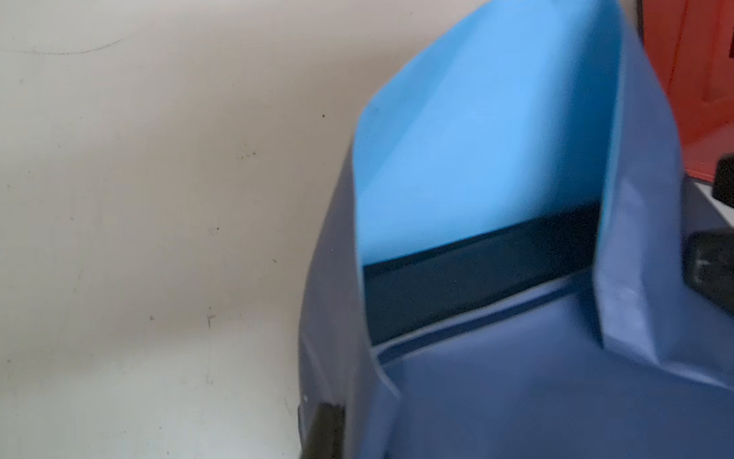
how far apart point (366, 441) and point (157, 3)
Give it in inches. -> Looks like 11.3 inches.
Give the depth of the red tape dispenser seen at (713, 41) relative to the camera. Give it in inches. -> The camera is 10.0 inches from the red tape dispenser seen at (713, 41).
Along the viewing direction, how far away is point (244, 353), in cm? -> Maybe 23.0 centimeters.
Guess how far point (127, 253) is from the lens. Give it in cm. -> Point (127, 253) sits about 23.2 centimeters away.
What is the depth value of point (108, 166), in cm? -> The depth is 24.1 centimeters.
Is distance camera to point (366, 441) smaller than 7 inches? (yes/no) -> Yes
